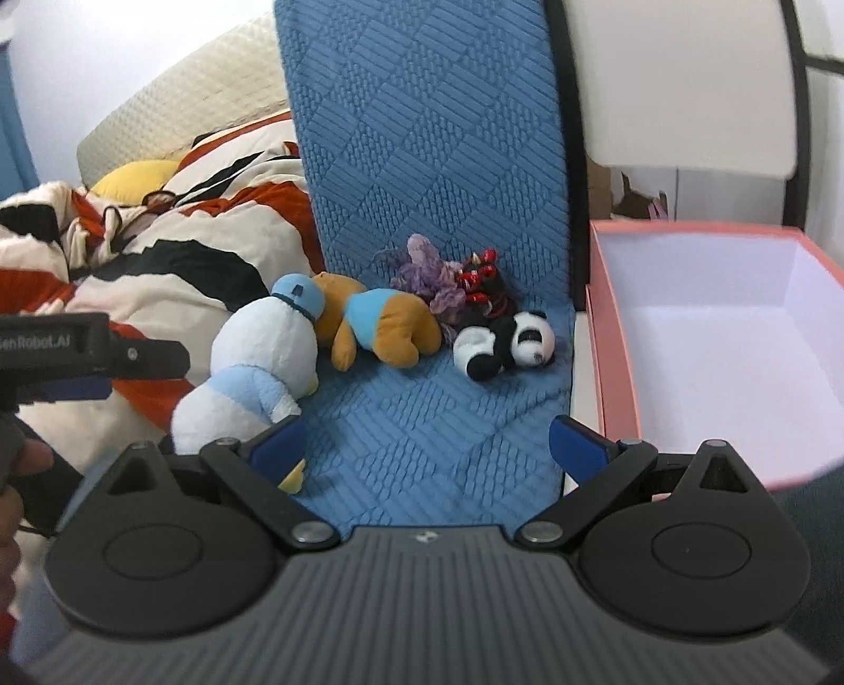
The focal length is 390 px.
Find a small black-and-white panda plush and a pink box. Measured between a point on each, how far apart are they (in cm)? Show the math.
Small black-and-white panda plush: pixel (514, 341), depth ~ 37.6 cm
Pink box: pixel (716, 326), depth ~ 38.2 cm
Gap in the image plane ~ 26.5 cm
Depth gap = 38.2 - 37.6 = 0.6 cm
Straight-line distance = sqrt(gap in the image plane**2 + depth gap**2) = sqrt(26.5**2 + 0.6**2) = 26.5 cm
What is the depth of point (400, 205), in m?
0.48
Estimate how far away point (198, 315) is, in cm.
40.6
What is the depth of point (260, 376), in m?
0.33
